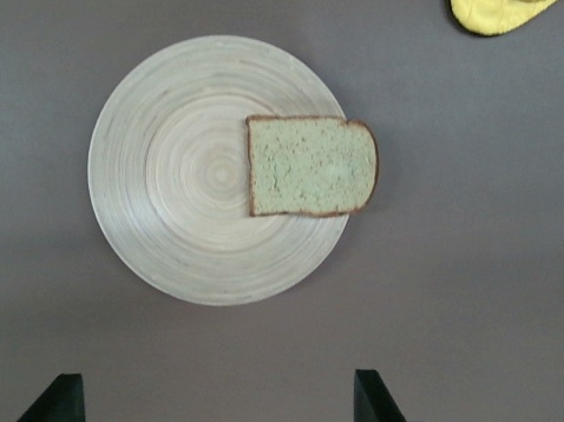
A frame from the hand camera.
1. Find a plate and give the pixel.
[191, 225]
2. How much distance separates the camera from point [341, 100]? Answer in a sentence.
It's roughly 0.548 metres from the lens.
